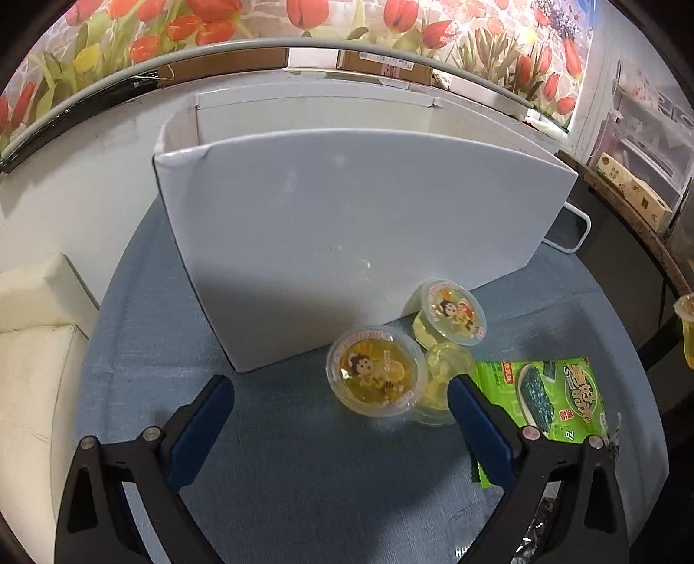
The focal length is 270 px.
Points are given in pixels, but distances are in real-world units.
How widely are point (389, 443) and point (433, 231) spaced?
4.20 inches

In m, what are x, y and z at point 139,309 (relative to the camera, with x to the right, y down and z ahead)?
(-0.146, 0.006, 0.152)

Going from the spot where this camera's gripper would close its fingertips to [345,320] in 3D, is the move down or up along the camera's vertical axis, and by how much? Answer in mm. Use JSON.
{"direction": "up", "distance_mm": 24}

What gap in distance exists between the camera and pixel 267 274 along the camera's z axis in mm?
92

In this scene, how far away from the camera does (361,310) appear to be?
141mm

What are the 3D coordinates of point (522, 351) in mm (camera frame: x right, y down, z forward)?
(137, 39, 165)

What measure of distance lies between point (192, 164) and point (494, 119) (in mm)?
585

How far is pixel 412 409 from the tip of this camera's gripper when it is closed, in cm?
4.6

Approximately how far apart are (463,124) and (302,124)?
0.185 m

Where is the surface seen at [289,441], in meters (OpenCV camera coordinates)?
(-0.026, 0.070, 0.117)

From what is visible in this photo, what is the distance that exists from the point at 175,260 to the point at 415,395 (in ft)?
0.648

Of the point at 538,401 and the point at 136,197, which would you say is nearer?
the point at 538,401

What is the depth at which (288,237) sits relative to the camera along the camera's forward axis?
83 mm

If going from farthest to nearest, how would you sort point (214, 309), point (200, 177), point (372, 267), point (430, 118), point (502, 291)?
1. point (430, 118)
2. point (502, 291)
3. point (372, 267)
4. point (214, 309)
5. point (200, 177)

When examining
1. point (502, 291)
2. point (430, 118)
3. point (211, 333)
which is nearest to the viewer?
point (211, 333)

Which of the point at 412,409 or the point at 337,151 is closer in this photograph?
the point at 337,151

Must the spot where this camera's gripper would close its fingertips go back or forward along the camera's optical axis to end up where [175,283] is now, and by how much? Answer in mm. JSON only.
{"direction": "forward", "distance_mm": 39}

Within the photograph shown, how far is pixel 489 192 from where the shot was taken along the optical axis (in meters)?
0.108

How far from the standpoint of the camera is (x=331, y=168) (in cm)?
7.0

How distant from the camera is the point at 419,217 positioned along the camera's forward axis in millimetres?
102

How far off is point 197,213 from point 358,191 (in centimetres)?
4.9

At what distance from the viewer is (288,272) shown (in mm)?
96

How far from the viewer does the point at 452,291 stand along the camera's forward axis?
14.8 centimetres

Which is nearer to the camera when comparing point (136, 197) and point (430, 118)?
point (430, 118)

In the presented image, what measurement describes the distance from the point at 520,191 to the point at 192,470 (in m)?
0.201

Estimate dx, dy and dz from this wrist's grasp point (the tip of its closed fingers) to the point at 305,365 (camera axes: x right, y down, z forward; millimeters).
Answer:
(-20, 2, 15)

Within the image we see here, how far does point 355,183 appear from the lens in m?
0.077
